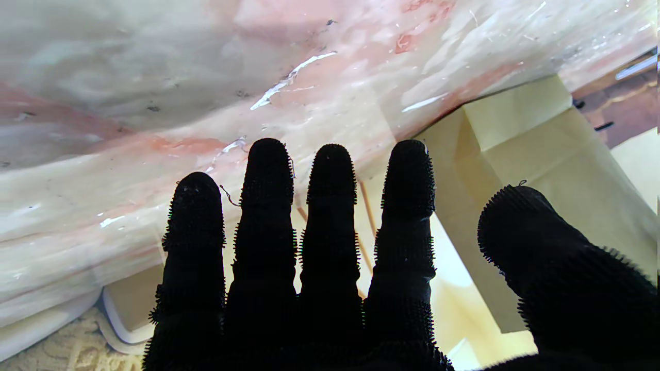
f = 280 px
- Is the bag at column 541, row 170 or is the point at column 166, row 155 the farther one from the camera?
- the bag at column 541, row 170
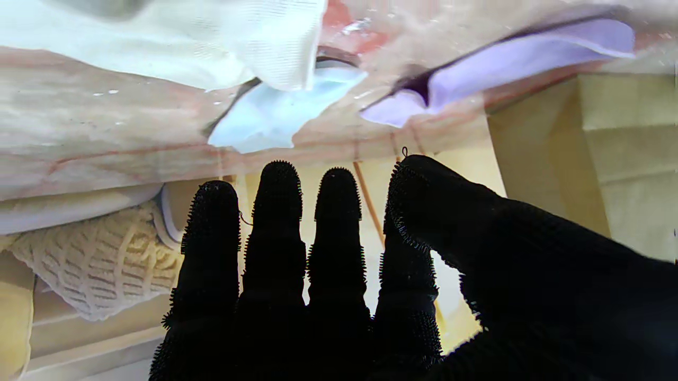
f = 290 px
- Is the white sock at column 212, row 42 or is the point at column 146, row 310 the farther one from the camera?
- the point at column 146, row 310
